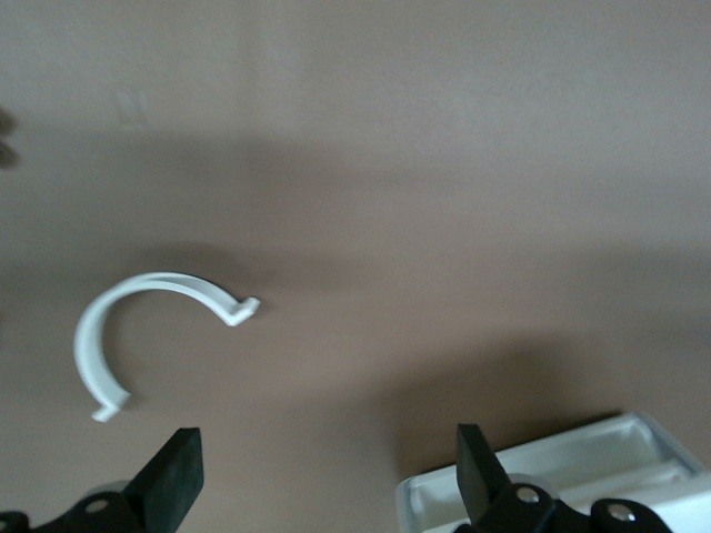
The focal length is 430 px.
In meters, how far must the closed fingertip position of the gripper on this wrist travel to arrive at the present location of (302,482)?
0.37

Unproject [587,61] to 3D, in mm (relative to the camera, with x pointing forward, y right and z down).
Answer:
(351, 188, -173)

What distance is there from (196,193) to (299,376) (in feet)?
0.67

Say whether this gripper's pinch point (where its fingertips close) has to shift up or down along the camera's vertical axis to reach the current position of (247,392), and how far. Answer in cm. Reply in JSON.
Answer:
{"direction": "down", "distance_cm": 6.2}

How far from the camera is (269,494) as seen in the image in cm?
48.6

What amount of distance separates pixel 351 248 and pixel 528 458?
0.977ft

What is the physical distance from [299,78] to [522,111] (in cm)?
18.8

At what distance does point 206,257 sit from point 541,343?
13.34 inches

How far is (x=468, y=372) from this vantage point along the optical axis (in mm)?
443

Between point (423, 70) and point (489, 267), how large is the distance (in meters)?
0.18

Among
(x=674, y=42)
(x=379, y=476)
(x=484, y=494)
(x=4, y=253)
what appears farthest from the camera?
(x=379, y=476)

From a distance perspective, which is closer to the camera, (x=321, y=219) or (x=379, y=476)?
(x=321, y=219)

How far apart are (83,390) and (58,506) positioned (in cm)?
16.2

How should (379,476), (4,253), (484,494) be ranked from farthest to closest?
(379,476), (4,253), (484,494)

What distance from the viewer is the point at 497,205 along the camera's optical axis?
0.39m

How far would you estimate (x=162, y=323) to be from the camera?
0.41 meters

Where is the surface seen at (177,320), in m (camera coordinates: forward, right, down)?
(0.411, -0.174, 0.047)

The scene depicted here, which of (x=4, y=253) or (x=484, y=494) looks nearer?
(x=484, y=494)

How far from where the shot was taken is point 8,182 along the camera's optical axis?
363mm

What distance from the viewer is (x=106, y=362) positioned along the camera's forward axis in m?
0.42

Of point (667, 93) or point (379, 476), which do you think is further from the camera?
point (379, 476)

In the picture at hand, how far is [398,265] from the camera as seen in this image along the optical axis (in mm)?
402

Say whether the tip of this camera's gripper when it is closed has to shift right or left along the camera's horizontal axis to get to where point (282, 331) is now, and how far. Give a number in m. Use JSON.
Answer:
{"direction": "left", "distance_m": 0.064}

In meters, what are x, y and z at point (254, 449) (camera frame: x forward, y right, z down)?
(0.464, -0.113, 0.193)

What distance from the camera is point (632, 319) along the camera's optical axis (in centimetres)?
43.0

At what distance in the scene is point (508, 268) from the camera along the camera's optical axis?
0.41 metres

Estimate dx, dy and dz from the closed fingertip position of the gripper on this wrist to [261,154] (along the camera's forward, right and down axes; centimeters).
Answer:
(20.0, -7.2, -16.1)
